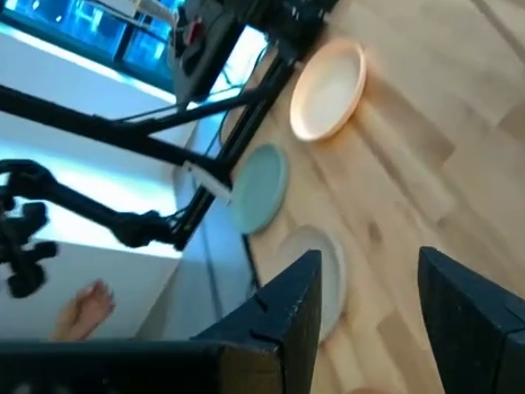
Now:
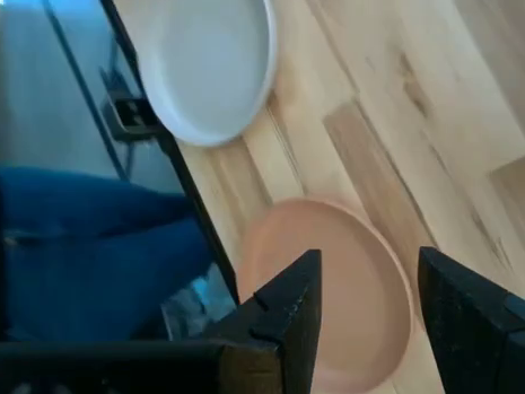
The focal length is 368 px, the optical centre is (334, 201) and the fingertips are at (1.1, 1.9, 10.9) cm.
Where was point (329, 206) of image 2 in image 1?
out of view
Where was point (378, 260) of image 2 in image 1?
out of view
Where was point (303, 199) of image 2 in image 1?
[363, 387]
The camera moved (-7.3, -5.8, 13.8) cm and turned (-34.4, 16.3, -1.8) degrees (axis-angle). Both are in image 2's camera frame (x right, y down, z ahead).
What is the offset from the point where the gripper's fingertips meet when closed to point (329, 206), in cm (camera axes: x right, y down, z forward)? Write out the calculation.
Match in image 1: out of view, so can't triangulate
Depth by eye ≈ 32.3 cm
Right of the camera = (x − centre x) × depth / focal length = (329 − 334) × 32.3 / 368 = -0.4 cm
Down from the camera = (y − centre y) × depth / focal length = (206 − 201) × 32.3 / 368 = 0.4 cm
From the fingertips = (right, down, depth) − fingertips = (-0.4, 0.4, 32.3) − (1.1, 1.9, 10.9) = (-1.5, -1.5, 21.4) cm
Between the fingers? no
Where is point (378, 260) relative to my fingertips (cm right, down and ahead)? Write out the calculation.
Match in image 1: out of view, so can't triangulate
Depth by eye ≈ 31.2 cm
Right of the camera = (x − centre x) × depth / focal length = (378 − 334) × 31.2 / 368 = 3.7 cm
Down from the camera = (y − centre y) × depth / focal length = (260 − 201) × 31.2 / 368 = 5.0 cm
From the fingertips = (right, down, depth) − fingertips = (3.7, 5.0, 31.2) − (1.1, 1.9, 10.9) = (2.6, 3.1, 20.3) cm
Between the fingers? no
